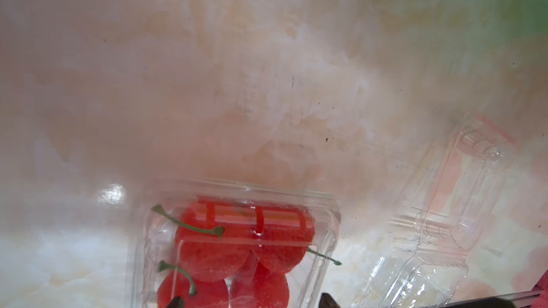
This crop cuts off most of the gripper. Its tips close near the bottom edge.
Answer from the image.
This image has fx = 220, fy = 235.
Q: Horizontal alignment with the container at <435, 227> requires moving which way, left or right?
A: right
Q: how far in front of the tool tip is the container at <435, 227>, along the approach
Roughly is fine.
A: Looks like 5 inches.
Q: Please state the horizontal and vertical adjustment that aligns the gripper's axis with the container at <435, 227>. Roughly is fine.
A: You'd move 8 inches right and 2 inches down.
